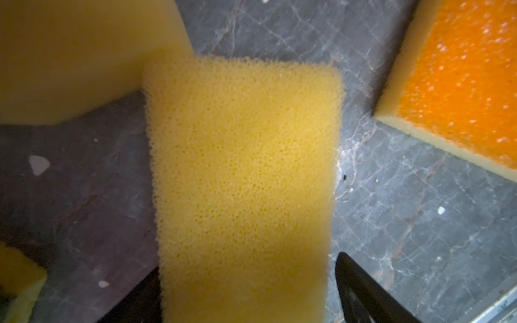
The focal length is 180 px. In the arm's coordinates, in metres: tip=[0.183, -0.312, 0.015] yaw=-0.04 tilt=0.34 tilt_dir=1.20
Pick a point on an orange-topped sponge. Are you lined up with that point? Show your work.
Orange-topped sponge: at (447, 100)
Going straight down, the gripper lands at: (255, 254)
Offset right in the image ≈ 0.081 m
Offset up in the image ≈ 0.076 m
Image right, in the arm's axes = (cos(yaw), sin(yaw)) = (cos(-0.04), sin(-0.04)) = (0.999, -0.040)
Image up, in the arm's axes = (-sin(yaw), cos(yaw)) = (0.040, 0.999)
Move = offset right × image right + offset up × image up = 0.081 × (0.999, -0.040) + 0.076 × (0.040, 0.999) = (0.084, 0.073) m
Target = tip + move = (0.183, -0.312) + (0.084, 0.073) = (0.267, -0.239) m
Length of the move = √(0.084² + 0.073²) = 0.111 m
Lined up (within 0.02 m)? 0.111 ≥ 0.02, so no
